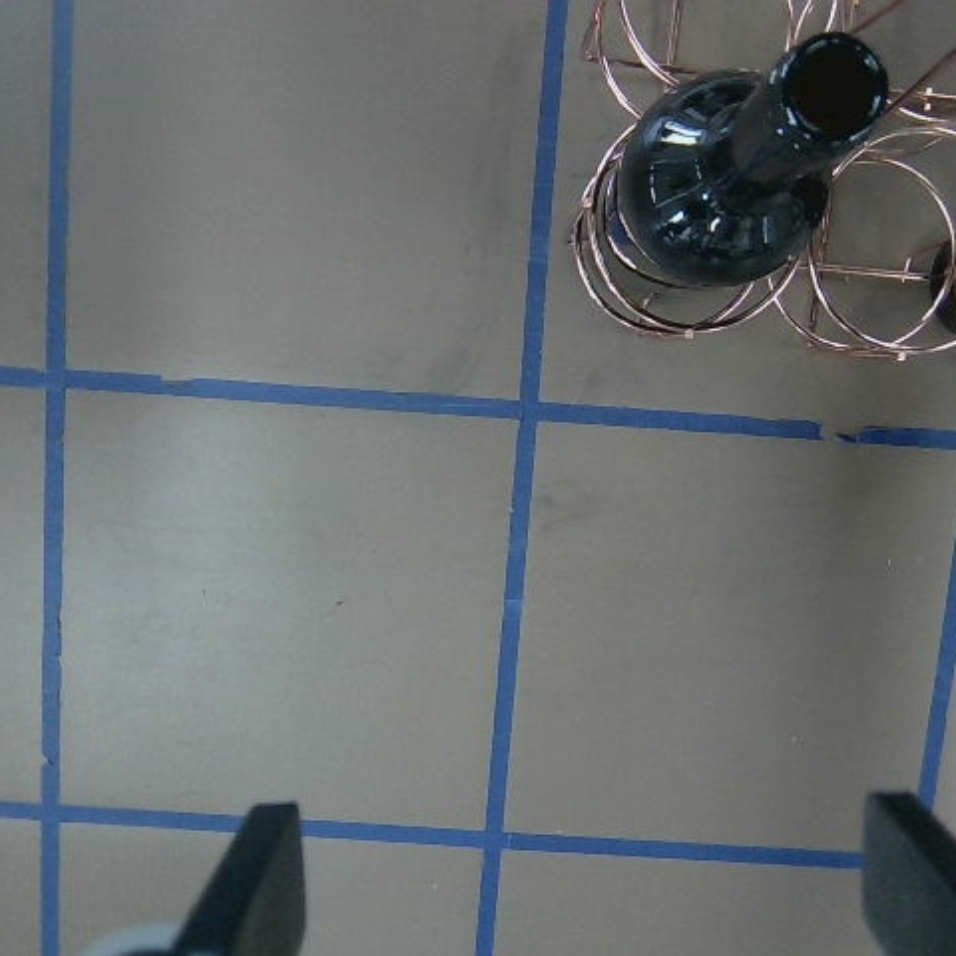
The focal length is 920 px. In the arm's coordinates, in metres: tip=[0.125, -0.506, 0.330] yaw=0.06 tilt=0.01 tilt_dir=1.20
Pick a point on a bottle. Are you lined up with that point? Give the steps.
Bottle: at (727, 164)
Spot straight below the gripper: (530, 537)
Error right in the image ~ 0.056 m
Error up in the image ~ 0.141 m
Image right, in the arm's axes = (cos(yaw), sin(yaw)) = (cos(0.06), sin(0.06)) = (0.998, 0.060)
Image up, in the arm's axes = (-sin(yaw), cos(yaw)) = (-0.060, 0.998)
Move = error right * image right + error up * image up = 0.056 * (0.998, 0.060) + 0.141 * (-0.060, 0.998) = (0.047, 0.144) m
Target = tip + move = (0.125, -0.506) + (0.047, 0.144) = (0.172, -0.362) m
Distance to move = sqrt(0.047**2 + 0.144**2) = 0.151 m
Lined up (within 0.02 m)? 0.151 >= 0.02, so no
